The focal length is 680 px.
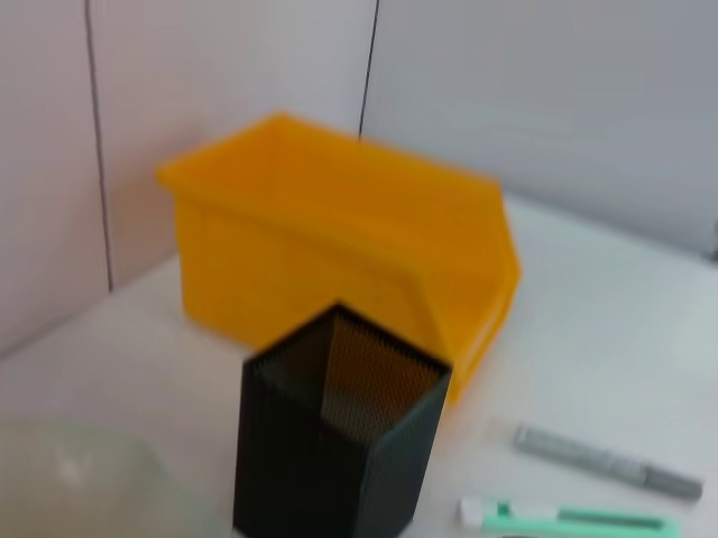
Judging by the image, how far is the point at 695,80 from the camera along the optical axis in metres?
0.638

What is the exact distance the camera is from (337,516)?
303 mm

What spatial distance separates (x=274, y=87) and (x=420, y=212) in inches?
7.68

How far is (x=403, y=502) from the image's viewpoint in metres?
0.349

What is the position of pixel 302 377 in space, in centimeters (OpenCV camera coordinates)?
(-2.5, 5.4, 35.3)

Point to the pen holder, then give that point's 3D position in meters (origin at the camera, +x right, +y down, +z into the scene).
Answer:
(336, 448), at (-0.006, 0.074, 0.287)

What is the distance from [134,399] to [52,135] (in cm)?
16.9

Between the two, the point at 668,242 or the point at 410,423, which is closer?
the point at 410,423

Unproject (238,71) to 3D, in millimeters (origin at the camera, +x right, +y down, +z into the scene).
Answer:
(-91, -161, 551)

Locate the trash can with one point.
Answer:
(336, 225)

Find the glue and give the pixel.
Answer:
(607, 462)

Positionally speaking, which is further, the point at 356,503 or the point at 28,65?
the point at 28,65

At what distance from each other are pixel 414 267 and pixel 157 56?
23.8 centimetres

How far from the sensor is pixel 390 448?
0.967 ft

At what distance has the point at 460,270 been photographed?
50.7 centimetres

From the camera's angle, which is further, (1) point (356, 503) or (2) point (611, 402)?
(2) point (611, 402)

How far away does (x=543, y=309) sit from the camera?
57.3 cm

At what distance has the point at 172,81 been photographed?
1.599 ft

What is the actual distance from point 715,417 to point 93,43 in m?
0.481

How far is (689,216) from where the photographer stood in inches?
27.42
